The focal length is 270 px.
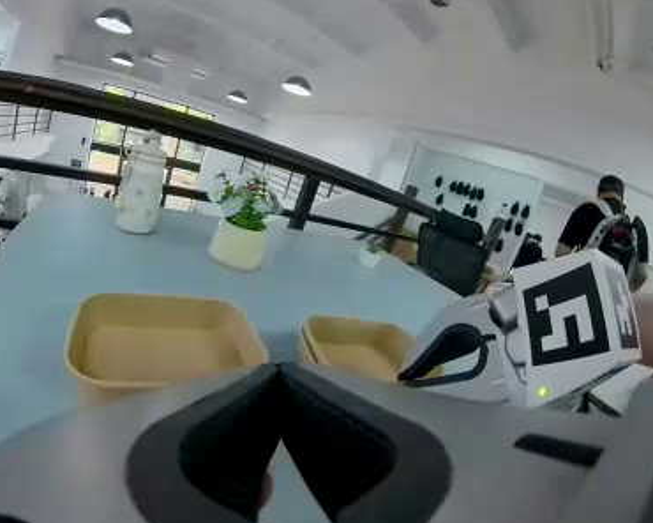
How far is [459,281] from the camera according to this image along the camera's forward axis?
5.676ft

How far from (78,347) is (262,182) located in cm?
40.2

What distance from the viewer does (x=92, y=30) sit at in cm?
277.6

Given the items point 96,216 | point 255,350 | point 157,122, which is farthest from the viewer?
point 157,122

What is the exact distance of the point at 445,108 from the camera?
403.7cm

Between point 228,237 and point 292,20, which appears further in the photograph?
point 292,20

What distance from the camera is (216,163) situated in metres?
5.06

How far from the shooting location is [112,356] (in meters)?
0.19

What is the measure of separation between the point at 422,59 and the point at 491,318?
17.362 ft

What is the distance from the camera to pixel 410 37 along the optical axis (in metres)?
3.56

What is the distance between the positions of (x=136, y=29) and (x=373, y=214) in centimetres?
570.8

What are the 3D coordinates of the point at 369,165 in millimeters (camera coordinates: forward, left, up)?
(5078, -887, 1871)

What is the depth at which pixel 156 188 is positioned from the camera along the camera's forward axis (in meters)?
0.42

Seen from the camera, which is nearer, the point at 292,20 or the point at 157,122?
the point at 157,122

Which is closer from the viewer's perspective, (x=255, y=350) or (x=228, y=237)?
(x=255, y=350)

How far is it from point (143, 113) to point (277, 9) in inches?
180.24

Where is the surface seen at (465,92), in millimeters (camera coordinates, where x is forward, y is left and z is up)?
(3714, -2353, 2635)

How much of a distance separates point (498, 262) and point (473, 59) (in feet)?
11.56

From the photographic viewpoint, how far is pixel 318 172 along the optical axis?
3.281 ft

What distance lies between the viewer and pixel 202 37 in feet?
12.41

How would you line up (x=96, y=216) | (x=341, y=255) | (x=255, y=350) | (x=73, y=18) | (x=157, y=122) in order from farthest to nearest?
(x=73, y=18)
(x=341, y=255)
(x=157, y=122)
(x=96, y=216)
(x=255, y=350)

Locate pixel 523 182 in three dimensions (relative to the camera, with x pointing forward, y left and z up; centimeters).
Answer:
(453.1, -379.3, 137.9)

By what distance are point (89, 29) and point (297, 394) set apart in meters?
6.84
